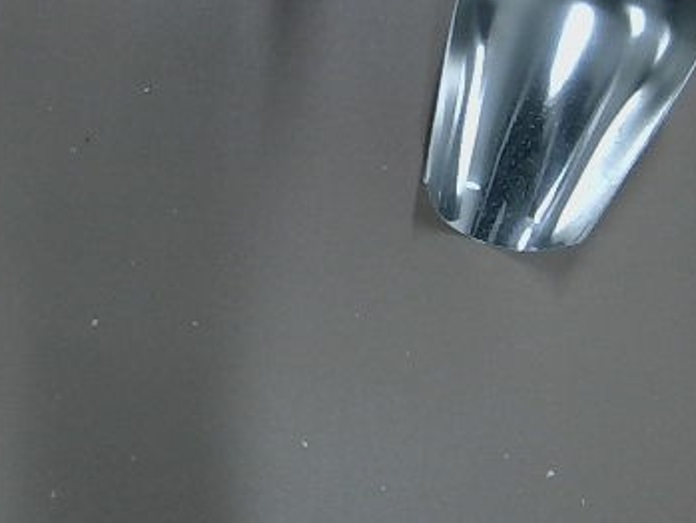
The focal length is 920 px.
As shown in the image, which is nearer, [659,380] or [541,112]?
[541,112]

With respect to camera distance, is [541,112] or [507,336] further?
[507,336]

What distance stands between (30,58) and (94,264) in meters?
0.095

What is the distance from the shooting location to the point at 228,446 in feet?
1.298

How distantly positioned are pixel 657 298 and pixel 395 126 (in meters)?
0.131

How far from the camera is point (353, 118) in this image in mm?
398

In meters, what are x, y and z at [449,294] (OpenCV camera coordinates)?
(0.043, 0.014, 0.401)

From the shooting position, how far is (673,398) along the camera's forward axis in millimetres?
407

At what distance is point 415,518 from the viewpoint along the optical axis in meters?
0.401

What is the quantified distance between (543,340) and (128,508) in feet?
0.619

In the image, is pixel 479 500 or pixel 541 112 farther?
pixel 479 500

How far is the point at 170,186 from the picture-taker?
393mm

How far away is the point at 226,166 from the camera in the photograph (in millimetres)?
394

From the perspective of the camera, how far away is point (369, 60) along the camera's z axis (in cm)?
39.8

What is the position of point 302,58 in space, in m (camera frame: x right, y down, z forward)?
(-0.020, -0.088, 0.396)

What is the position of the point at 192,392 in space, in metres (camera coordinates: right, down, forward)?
(-0.066, 0.055, 0.394)

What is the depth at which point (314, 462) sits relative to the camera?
1.306 ft

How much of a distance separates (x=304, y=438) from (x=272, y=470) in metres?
0.019

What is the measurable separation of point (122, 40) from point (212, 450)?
0.592ft

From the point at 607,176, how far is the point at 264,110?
0.473 ft

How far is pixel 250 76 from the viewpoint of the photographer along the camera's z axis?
39.4cm
